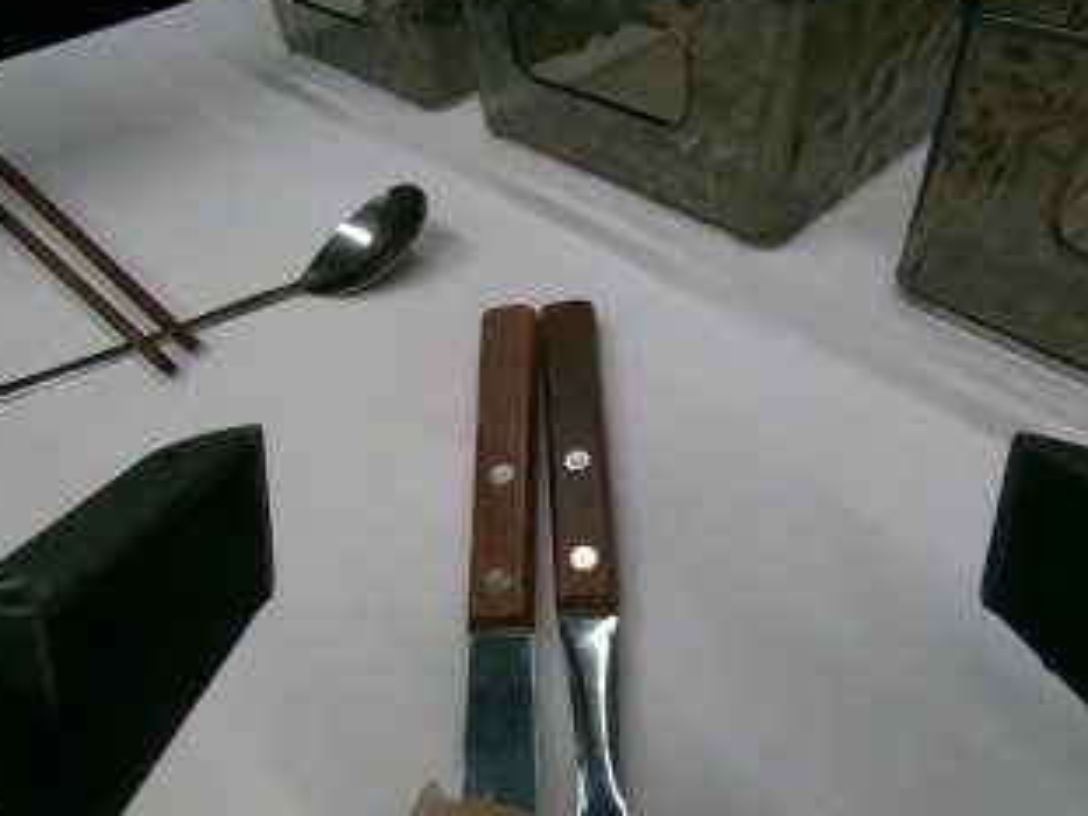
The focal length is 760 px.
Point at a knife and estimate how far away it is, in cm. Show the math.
Position in the image: (589, 583)
Edge pixels: (553, 560), (616, 557)
Apparent size = √((616 − 553)² + (560 − 557)²) = 63 px
Real size ≈ 1.3 cm
Distance = focal length × real size / apparent size = 760 × 1.3 / 63 = 15.7 cm
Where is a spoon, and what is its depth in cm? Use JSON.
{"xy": [365, 246], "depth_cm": 24.5}
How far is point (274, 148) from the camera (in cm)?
33.8
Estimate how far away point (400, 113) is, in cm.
34.7
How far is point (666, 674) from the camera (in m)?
0.15
